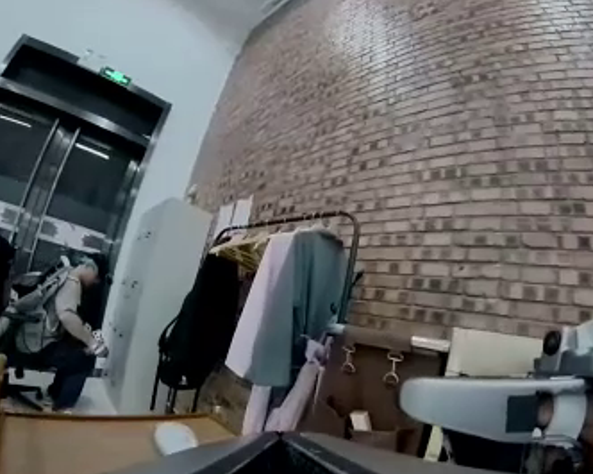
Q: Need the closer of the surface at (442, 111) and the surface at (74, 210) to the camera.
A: The surface at (442, 111).
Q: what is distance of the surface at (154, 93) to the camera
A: Around 300 cm.
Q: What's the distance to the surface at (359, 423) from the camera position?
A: Around 43 cm.
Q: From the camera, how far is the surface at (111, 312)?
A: Around 245 cm.
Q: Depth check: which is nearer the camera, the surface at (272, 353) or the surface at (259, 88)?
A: The surface at (272, 353).
